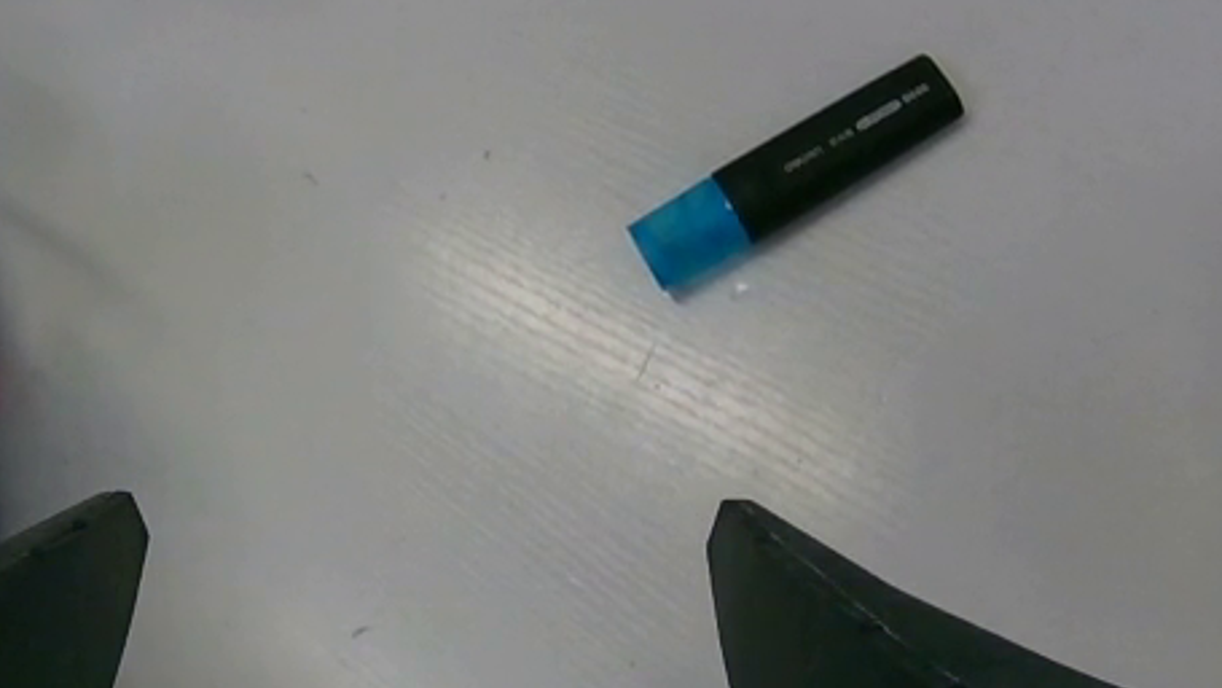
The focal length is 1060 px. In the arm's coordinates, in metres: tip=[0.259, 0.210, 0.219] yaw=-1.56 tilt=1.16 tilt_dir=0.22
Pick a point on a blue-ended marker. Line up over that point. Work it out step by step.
Blue-ended marker: pixel (911, 103)
Going straight down, the gripper lands at: (726, 587)
Error right in the picture ≈ 0.067 m
Error up in the picture ≈ 0.141 m
Picture right, in the arm's axes = (cos(yaw), sin(yaw)) = (cos(-1.56), sin(-1.56)) = (0.011, -1.000)
Picture up, in the arm's axes = (-sin(yaw), cos(yaw)) = (1.000, 0.011)
Move = error right × picture right + error up × picture up = 0.067 × (0.011, -1.000) + 0.141 × (1.000, 0.011) = (0.142, -0.065) m
New position = tip + move = (0.259, 0.210) + (0.142, -0.065) = (0.401, 0.145) m
Length of the move = √(0.142² + (-0.065)²) = 0.156 m
Lined up before moving (within 0.02 m)? 0.156 ≥ 0.02, so no
